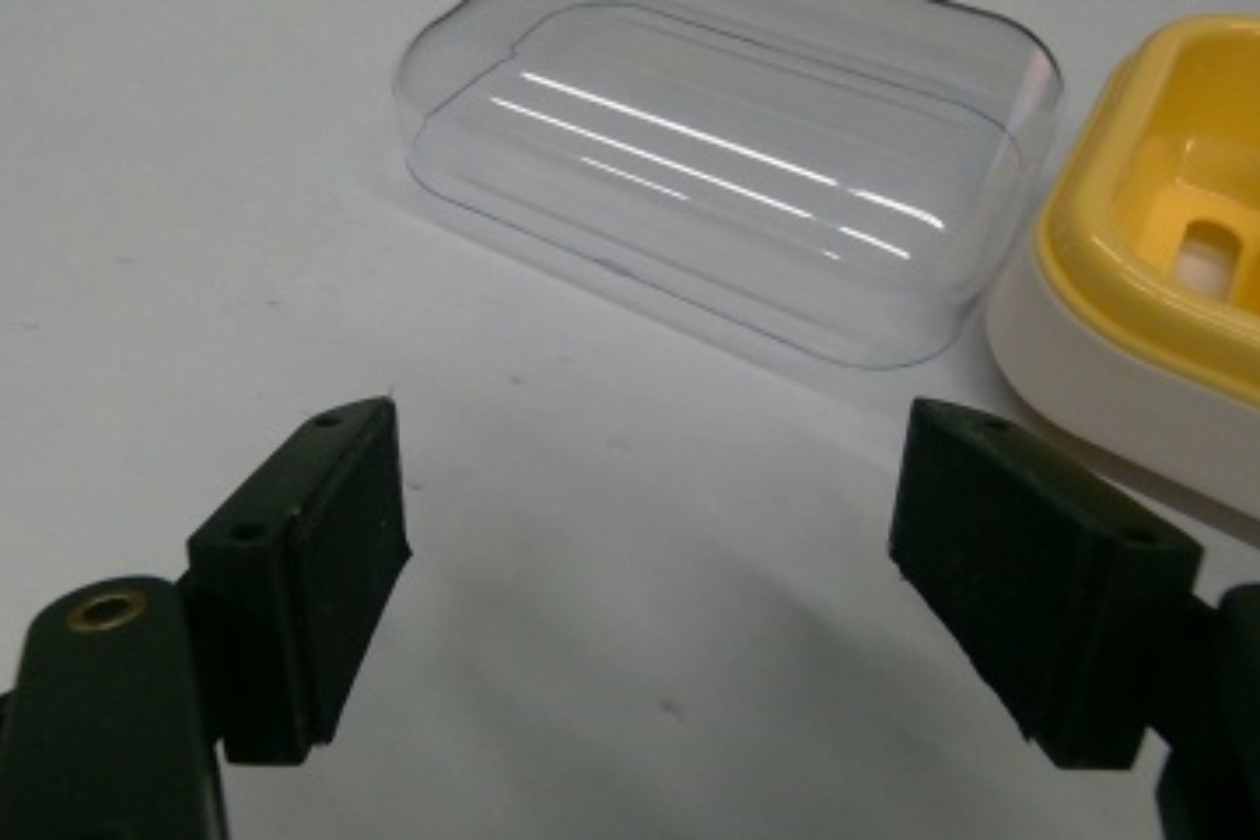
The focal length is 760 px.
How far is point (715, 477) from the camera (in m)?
0.128
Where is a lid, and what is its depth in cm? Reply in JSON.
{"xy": [782, 162], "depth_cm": 17.5}
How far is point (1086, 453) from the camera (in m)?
0.128
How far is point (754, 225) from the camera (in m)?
0.163
